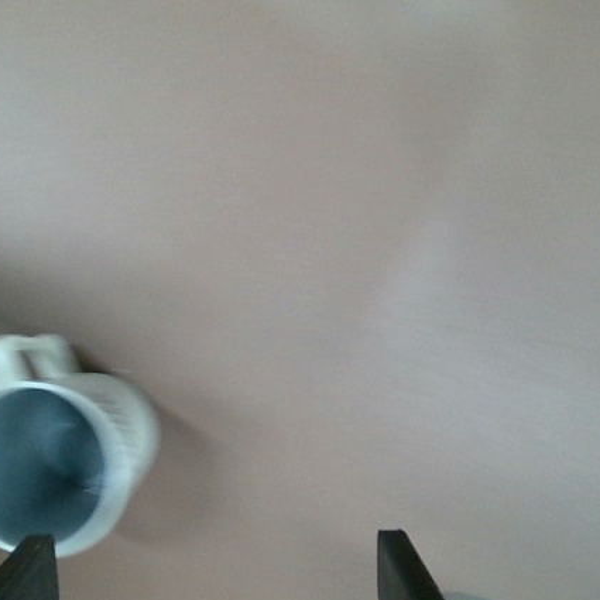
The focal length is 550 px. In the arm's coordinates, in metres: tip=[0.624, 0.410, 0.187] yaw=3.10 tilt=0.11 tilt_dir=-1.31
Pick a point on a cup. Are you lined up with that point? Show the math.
Cup: at (48, 452)
Going straight down, the gripper lands at: (245, 431)
Gap right in the image ≈ -0.120 m
Gap up in the image ≈ -0.009 m
Image right, in the arm's axes = (cos(yaw), sin(yaw)) = (cos(3.10), sin(3.10)) = (-0.999, 0.042)
Image up, in the arm's axes = (-sin(yaw), cos(yaw)) = (-0.042, -0.999)
Move = gap right × image right + gap up × image up = -0.120 × (-0.999, 0.042) + (-0.009) × (-0.042, -0.999) = (0.120, 0.004) m
Goal = tip + move = (0.624, 0.410) + (0.120, 0.004) = (0.744, 0.414) m
Length of the move = √(0.120² + 0.004²) = 0.120 m
Lined up (within 0.02 m)? 0.120 ≥ 0.02, so no
